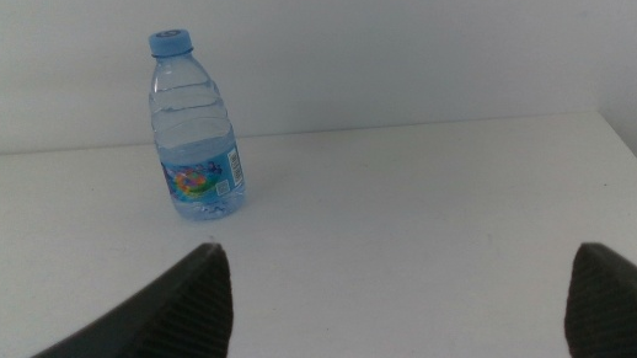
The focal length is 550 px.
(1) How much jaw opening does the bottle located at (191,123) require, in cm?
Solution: approx. 6.3 cm
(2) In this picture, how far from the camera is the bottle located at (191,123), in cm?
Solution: approx. 47.3 cm
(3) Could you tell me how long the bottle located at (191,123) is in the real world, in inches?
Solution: approx. 6.7 in
